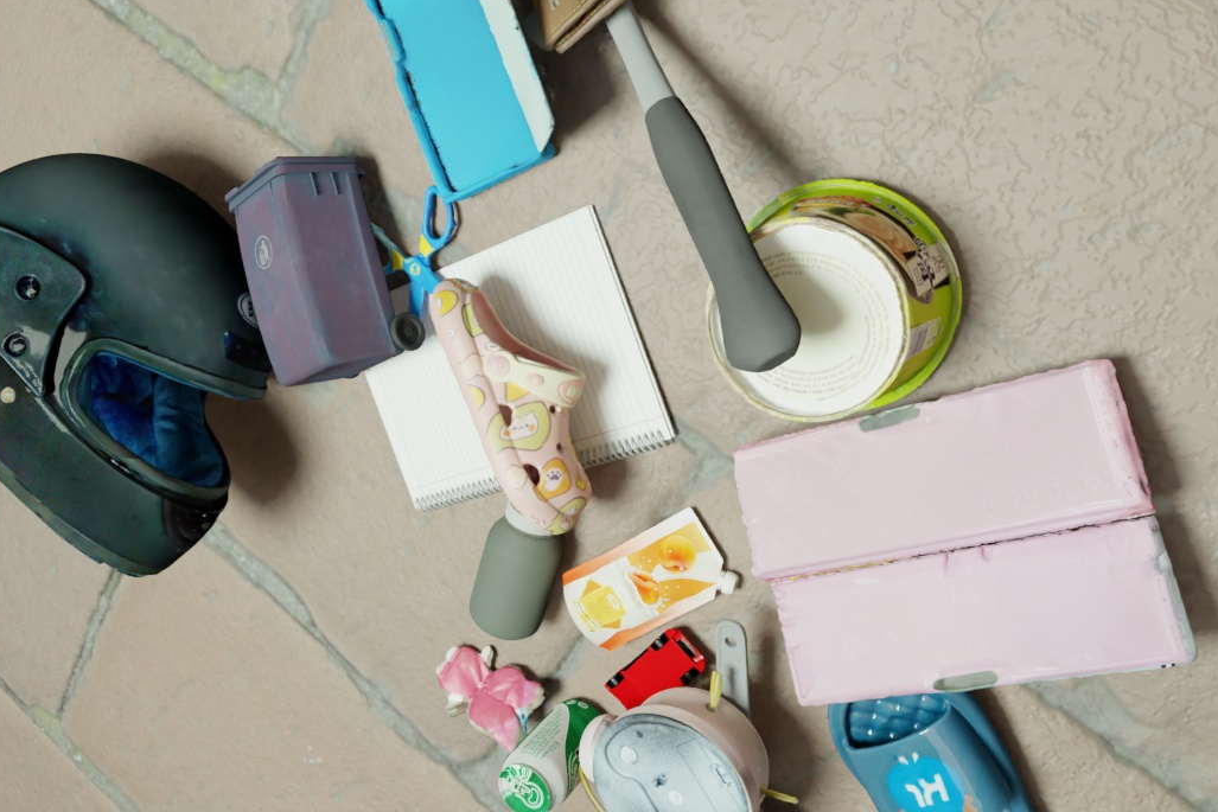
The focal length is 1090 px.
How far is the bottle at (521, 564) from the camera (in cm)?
83.3
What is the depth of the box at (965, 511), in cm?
65.0
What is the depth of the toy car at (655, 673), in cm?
81.8
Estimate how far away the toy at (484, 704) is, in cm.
89.3
